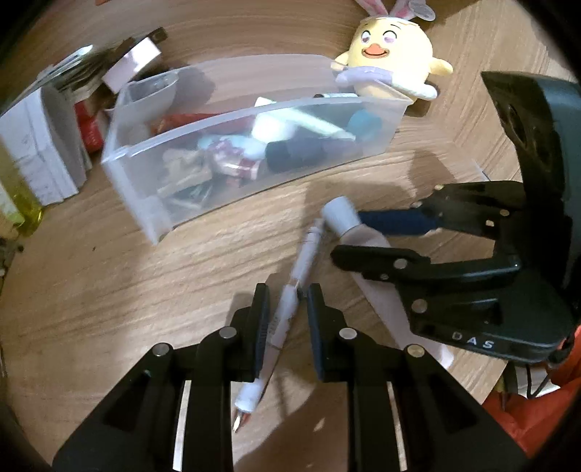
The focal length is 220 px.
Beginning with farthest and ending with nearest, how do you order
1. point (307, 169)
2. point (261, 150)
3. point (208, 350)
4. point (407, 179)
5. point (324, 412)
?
point (407, 179)
point (307, 169)
point (261, 150)
point (324, 412)
point (208, 350)

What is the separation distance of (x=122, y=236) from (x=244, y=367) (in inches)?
5.76

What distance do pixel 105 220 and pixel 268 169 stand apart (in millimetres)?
150

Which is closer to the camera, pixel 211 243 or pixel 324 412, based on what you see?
pixel 324 412

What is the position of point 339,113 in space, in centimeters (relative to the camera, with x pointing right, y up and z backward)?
(3.6, 8.9, -14.4)

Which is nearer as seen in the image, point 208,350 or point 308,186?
point 208,350

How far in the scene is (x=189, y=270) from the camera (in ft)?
0.44

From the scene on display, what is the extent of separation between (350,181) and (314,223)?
65mm

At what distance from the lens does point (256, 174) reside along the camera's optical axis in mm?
155

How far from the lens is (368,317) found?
0.420 feet

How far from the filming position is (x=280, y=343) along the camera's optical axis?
0.358ft

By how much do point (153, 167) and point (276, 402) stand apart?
143mm

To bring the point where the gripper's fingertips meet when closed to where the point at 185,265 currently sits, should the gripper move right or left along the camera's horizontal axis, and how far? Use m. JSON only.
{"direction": "left", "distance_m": 0.069}

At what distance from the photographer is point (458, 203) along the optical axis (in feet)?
0.37

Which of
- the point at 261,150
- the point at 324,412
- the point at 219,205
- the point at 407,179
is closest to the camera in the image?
the point at 324,412

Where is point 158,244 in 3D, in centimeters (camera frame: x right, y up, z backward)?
(-9.6, -0.7, -14.1)

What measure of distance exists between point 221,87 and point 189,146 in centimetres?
17.1

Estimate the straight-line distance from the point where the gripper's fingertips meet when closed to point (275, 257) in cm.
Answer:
2.7

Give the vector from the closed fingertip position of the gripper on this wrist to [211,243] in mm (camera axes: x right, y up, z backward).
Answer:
(-54, 29, -16)

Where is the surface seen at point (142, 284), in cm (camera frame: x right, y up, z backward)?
(-9.9, -3.3, -12.3)

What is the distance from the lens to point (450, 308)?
0.07 m

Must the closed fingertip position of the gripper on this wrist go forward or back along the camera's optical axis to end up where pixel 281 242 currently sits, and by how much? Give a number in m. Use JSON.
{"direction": "forward", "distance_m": 0.022}

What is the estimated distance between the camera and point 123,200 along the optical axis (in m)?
0.10

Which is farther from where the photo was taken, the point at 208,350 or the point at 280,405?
the point at 280,405

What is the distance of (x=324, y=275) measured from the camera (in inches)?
5.60

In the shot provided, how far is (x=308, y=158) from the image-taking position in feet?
0.56

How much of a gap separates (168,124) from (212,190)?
0.10 meters
